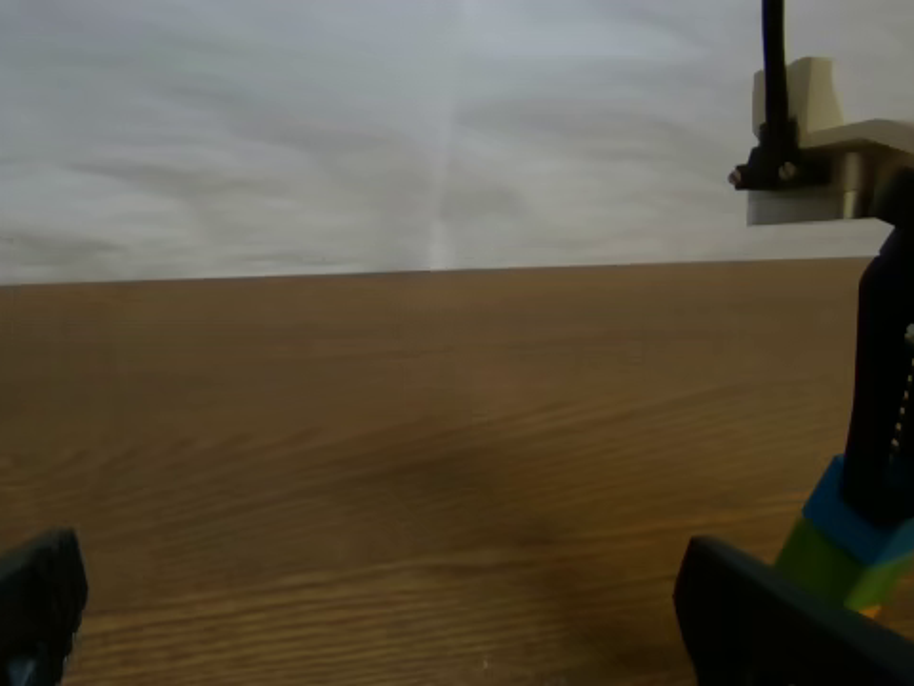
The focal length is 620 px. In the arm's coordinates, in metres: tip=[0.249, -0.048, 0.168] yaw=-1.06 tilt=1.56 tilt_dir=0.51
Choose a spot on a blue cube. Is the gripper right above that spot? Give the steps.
Blue cube: pixel (852, 519)
Where the gripper would land: below the picture
Offset right in the picture ≈ 0.166 m
Offset up in the picture ≈ 0.104 m
Picture right, in the arm's axes = (cos(yaw), sin(yaw)) = (cos(-1.06), sin(-1.06)) = (0.489, -0.872)
Picture up, in the arm's axes = (-sin(yaw), cos(yaw)) = (0.872, 0.489)
Move = offset right × picture right + offset up × picture up = 0.166 × (0.489, -0.872) + 0.104 × (0.872, 0.489) = (0.172, -0.094) m
Target = tip + move = (0.249, -0.048) + (0.172, -0.094) = (0.421, -0.142) m
Length of the move = √(0.172² + (-0.094)²) = 0.196 m
Lined up (within 0.02 m)? 0.196 ≥ 0.02, so no
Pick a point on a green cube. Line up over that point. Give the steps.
Green cube: pixel (829, 564)
Where the gripper would land: below the picture
Offset right in the picture ≈ 0.167 m
Offset up in the picture ≈ 0.104 m
Picture right, in the arm's axes = (cos(yaw), sin(yaw)) = (cos(-1.06), sin(-1.06)) = (0.489, -0.872)
Picture up, in the arm's axes = (-sin(yaw), cos(yaw)) = (0.872, 0.489)
Move = offset right × picture right + offset up × picture up = 0.167 × (0.489, -0.872) + 0.104 × (0.872, 0.489) = (0.172, -0.095) m
Target = tip + move = (0.249, -0.048) + (0.172, -0.095) = (0.421, -0.143) m
Length of the move = √(0.172² + (-0.095)²) = 0.196 m
Lined up before the move (within 0.02 m)? 0.196 ≥ 0.02, so no
